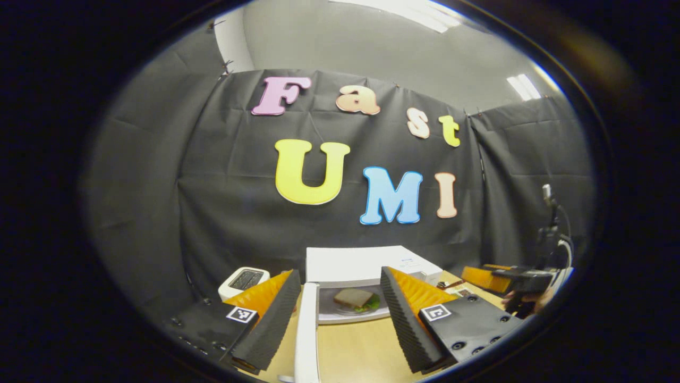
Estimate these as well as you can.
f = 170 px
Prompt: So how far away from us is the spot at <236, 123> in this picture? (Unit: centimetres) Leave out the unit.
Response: 66.2

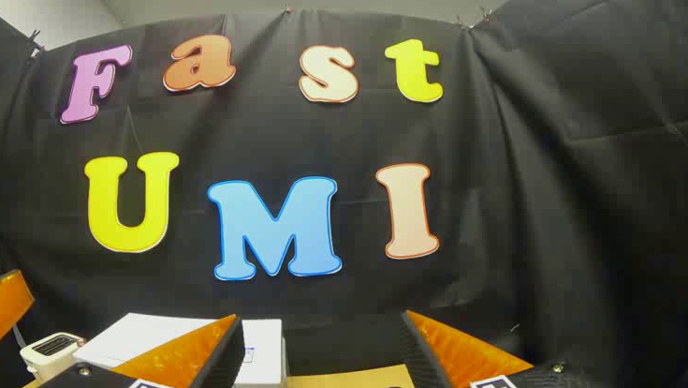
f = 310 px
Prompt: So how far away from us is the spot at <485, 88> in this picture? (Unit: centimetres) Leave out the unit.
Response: 92.6

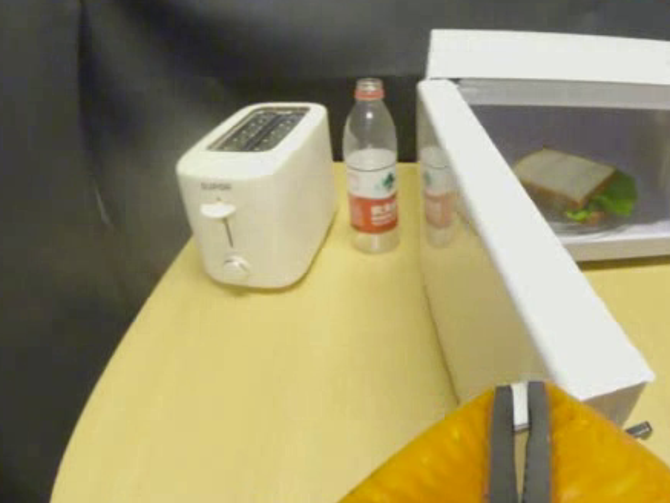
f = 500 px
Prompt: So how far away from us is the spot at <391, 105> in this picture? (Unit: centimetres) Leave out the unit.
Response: 77.9

